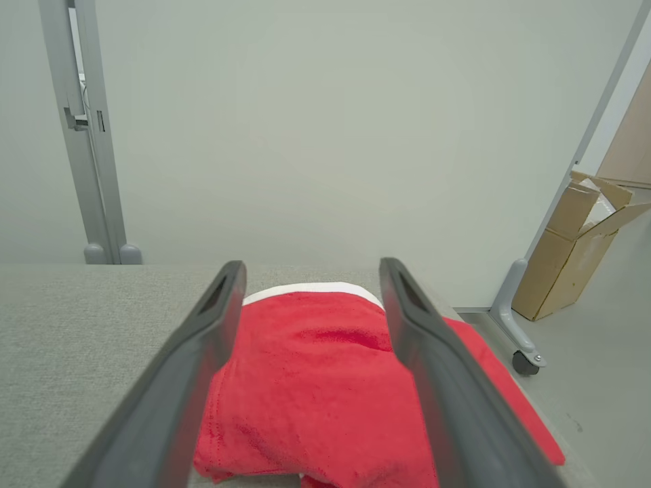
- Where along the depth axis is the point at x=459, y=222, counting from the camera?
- Its depth is about 80 centimeters.
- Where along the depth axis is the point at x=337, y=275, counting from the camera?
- Its depth is about 46 centimeters.
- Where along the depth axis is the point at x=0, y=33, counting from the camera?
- Its depth is about 46 centimeters.
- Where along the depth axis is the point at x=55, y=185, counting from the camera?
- Its depth is about 59 centimeters.
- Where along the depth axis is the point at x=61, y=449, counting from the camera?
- Its depth is about 20 centimeters.
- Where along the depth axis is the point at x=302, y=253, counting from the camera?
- Its depth is about 76 centimeters.
